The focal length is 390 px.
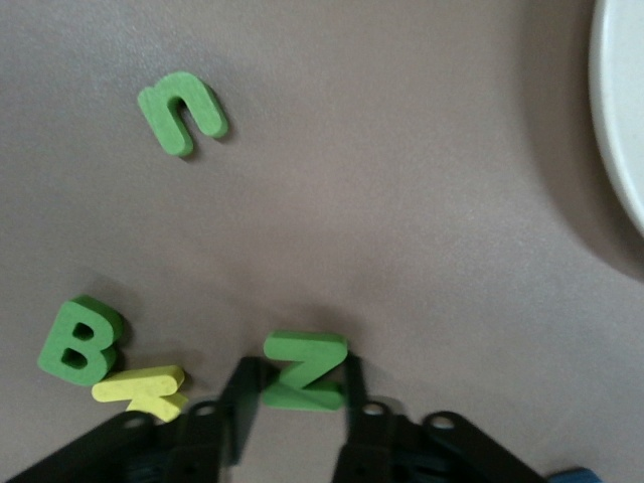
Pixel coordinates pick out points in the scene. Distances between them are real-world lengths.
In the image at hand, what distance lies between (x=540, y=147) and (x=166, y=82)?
133mm

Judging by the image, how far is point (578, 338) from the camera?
0.154 metres

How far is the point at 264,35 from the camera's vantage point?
133 mm

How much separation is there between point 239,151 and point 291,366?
8.3cm

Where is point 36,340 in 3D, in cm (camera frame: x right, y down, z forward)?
(-11.4, 3.7, 15.2)

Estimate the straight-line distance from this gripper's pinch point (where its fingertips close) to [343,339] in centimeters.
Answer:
3.6

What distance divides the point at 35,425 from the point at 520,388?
199mm

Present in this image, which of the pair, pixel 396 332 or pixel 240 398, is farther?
pixel 396 332

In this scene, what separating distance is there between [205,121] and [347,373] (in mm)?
103

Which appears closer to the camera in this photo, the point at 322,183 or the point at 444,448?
the point at 444,448

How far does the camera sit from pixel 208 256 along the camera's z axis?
147 millimetres

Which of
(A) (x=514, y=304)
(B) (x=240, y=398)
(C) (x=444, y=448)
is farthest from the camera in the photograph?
(A) (x=514, y=304)

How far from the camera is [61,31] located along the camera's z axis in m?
0.132

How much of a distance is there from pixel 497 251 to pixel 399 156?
0.052 meters

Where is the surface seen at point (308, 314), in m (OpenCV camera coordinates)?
(-0.007, 0.027, 0.151)

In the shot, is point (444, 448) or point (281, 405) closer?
point (444, 448)

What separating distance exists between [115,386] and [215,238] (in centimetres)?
6.9

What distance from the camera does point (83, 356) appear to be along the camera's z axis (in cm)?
15.2

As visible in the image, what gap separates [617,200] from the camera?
144 millimetres

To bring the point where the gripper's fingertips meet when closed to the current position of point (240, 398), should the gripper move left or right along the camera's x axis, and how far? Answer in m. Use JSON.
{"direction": "left", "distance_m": 0.018}

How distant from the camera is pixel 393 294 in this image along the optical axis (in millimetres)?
150

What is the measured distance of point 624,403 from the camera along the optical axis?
6.26 inches

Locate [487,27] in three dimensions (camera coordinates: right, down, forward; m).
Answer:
(0.056, -0.075, 0.133)

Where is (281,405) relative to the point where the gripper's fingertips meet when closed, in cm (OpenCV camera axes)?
(-0.7, -0.1, -1.5)

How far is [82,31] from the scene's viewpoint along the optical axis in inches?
5.21

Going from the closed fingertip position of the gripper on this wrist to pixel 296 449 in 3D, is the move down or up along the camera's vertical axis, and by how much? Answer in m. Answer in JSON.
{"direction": "down", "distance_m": 0.022}

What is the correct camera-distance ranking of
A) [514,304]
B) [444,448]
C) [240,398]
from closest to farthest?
[444,448] → [240,398] → [514,304]
